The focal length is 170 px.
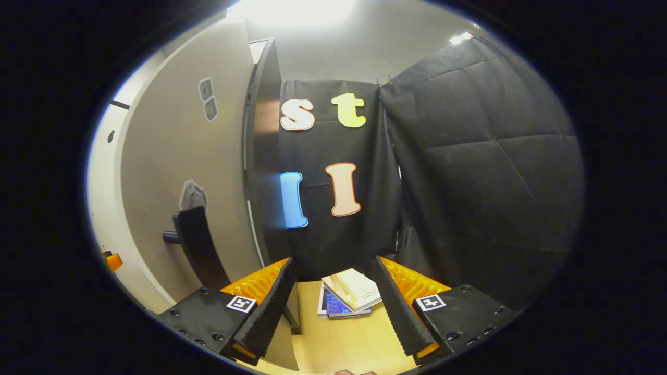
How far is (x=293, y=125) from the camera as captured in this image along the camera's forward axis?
75.2 centimetres

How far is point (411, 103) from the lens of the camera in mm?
645

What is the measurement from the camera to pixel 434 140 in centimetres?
56.5

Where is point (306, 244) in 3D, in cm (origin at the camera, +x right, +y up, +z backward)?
(-13.9, -30.4, -79.3)

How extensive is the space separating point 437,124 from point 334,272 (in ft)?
3.289

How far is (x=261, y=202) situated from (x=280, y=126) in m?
0.598

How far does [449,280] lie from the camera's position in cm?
52.2

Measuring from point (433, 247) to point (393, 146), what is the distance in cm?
65.6

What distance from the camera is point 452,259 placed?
529mm

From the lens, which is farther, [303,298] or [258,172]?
[303,298]

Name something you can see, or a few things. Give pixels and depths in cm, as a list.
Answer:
- square black-and-white sticker (430, 302): 5.6 cm

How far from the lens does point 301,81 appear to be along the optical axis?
771 mm

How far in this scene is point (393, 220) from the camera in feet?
2.906

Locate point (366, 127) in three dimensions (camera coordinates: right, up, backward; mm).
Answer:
(189, 422, -878)

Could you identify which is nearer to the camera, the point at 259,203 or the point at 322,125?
the point at 259,203

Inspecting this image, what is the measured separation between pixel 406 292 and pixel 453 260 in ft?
2.294

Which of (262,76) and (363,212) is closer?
(262,76)

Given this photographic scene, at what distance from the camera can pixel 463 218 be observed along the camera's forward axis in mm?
478
